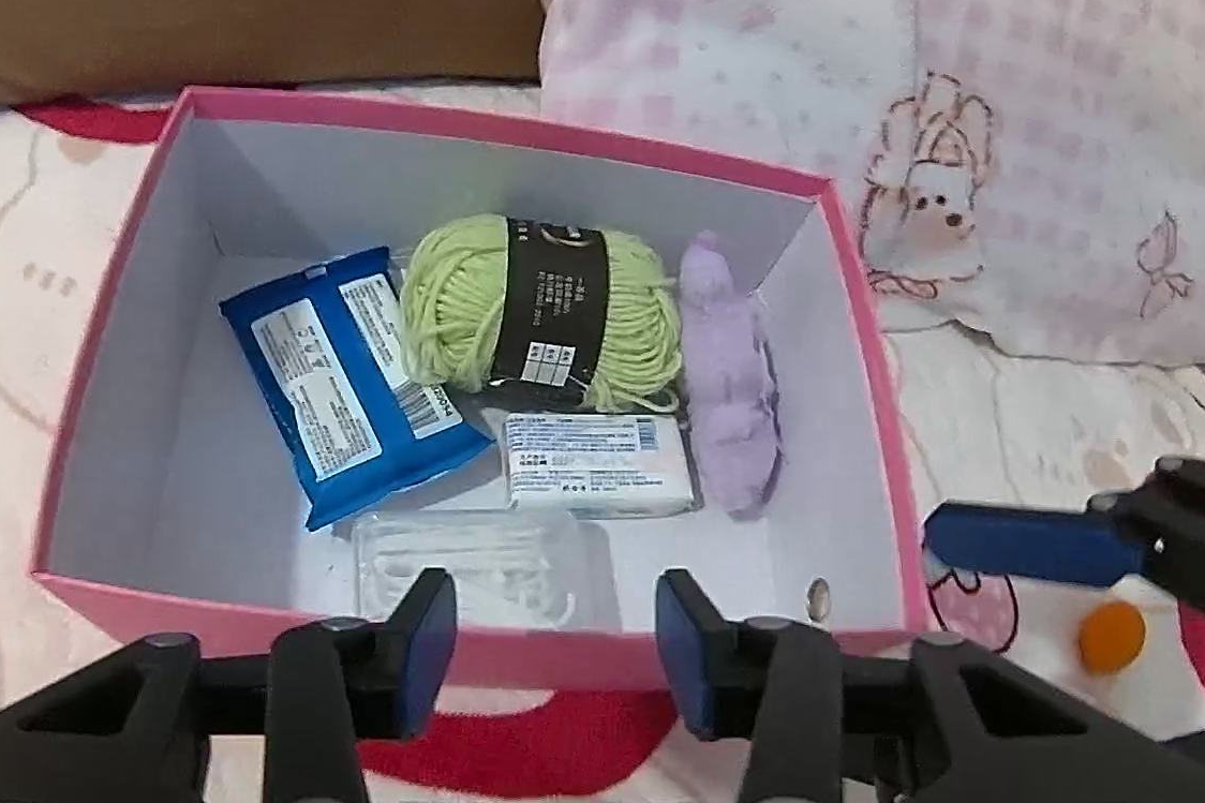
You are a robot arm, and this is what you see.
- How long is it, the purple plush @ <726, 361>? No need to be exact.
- 0.12 m
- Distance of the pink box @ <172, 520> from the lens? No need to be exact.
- 0.31 m
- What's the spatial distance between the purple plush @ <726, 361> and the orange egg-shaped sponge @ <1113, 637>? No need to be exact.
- 0.27 m
